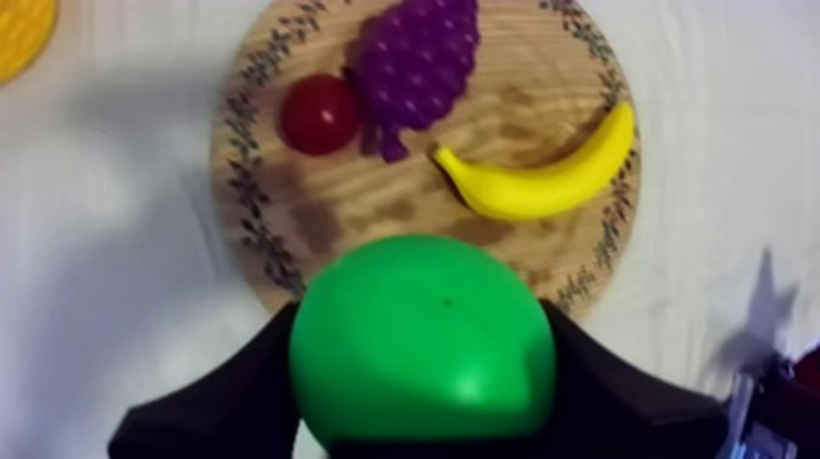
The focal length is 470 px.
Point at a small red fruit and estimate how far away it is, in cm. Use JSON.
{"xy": [320, 115], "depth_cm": 27.5}
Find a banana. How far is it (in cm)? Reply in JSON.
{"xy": [514, 194], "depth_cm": 33.1}
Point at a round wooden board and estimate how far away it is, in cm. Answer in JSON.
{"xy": [305, 206], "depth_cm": 32.2}
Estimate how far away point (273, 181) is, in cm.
31.3
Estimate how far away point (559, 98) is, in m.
0.359
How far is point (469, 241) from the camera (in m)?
0.356
